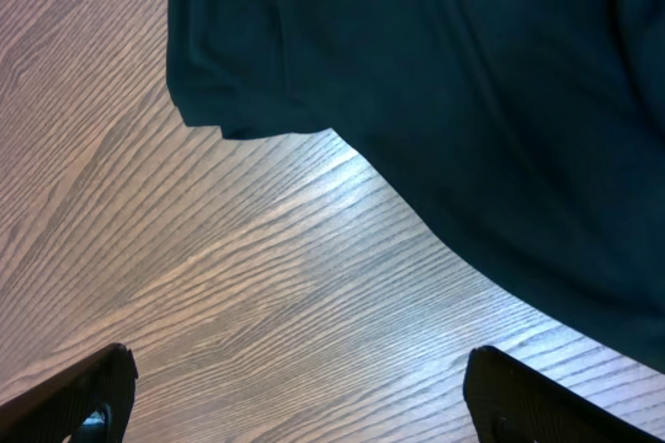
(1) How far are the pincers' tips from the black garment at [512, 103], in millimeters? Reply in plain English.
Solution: Straight-line range from the fingertips to the black garment: 200 millimeters.
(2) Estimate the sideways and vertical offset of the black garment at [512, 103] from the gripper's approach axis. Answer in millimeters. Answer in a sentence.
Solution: In gripper coordinates, pointing the fingers straight at the black garment at [512, 103] calls for a shift of 118 millimeters right and 38 millimeters up.
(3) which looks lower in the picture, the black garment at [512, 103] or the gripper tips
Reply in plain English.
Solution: In the picture, the gripper tips appear lower than the black garment at [512, 103].
